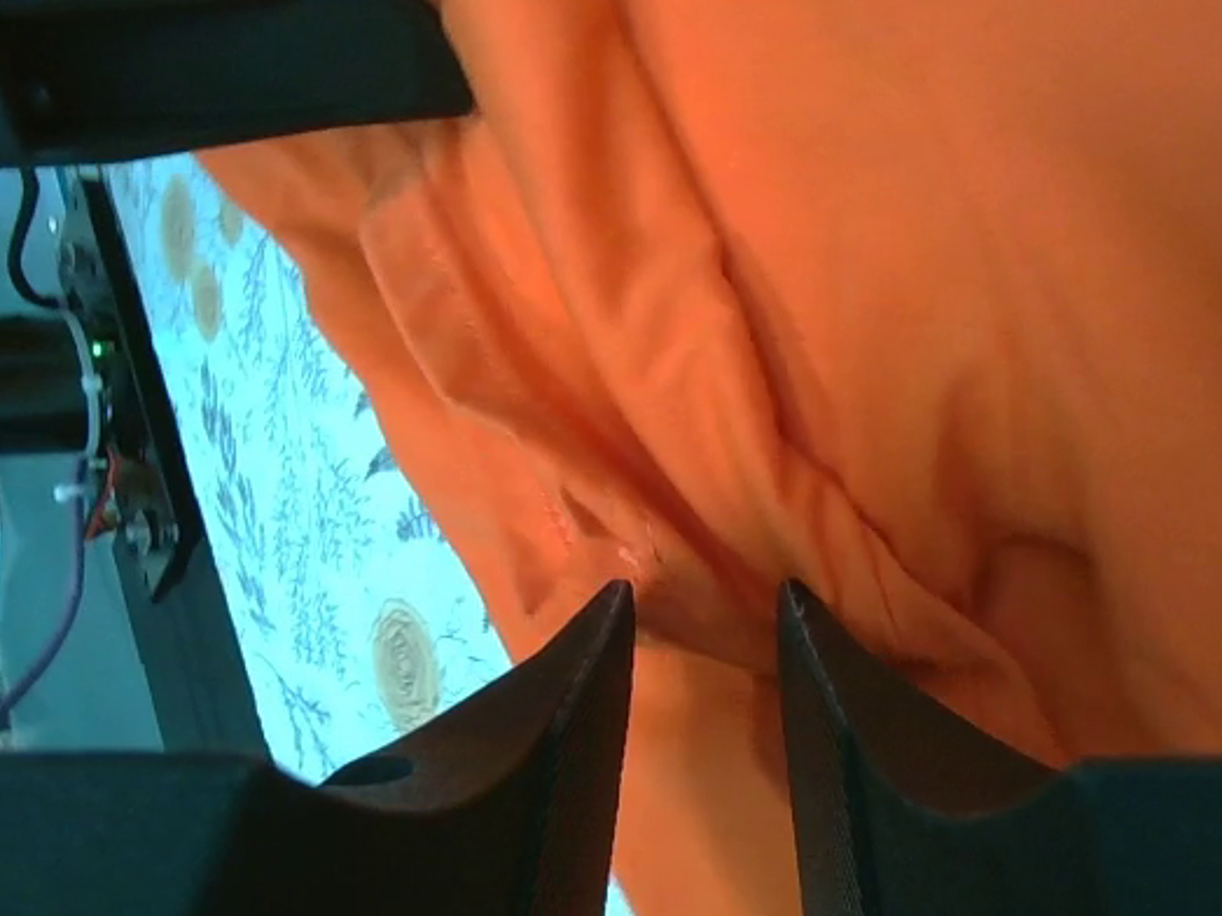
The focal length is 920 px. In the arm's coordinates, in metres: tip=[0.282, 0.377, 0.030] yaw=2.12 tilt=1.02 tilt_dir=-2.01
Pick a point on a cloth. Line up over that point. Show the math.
Cloth: pixel (980, 274)
Going straight down, the gripper lands at: (723, 596)
Error right in the image ≈ 0.042 m
Error up in the image ≈ 0.049 m
Image right, in the arm's axes = (cos(yaw), sin(yaw)) = (cos(2.12), sin(2.12)) = (-0.522, 0.853)
Image up, in the arm's axes = (-sin(yaw), cos(yaw)) = (-0.853, -0.522)
Move = error right * image right + error up * image up = 0.042 * (-0.522, 0.853) + 0.049 * (-0.853, -0.522) = (-0.064, 0.010) m
New position = tip + move = (0.282, 0.377) + (-0.064, 0.010) = (0.218, 0.387) m
Length of the move = sqrt((-0.064)^2 + 0.010^2) = 0.065 m
Lined up before the move (within 0.02 m)? 0.065 >= 0.02, so no
